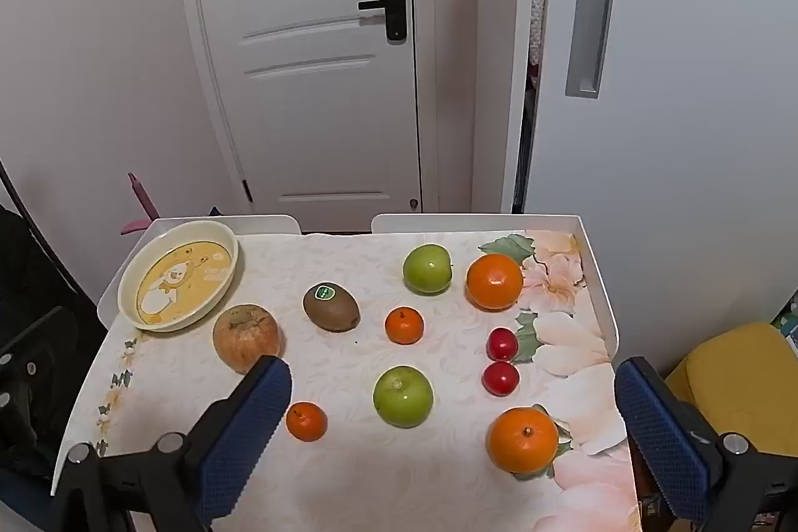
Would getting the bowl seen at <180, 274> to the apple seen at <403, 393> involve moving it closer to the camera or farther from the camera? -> Closer
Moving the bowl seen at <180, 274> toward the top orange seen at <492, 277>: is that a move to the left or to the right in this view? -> Right
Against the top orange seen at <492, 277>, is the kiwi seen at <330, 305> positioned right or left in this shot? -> Left
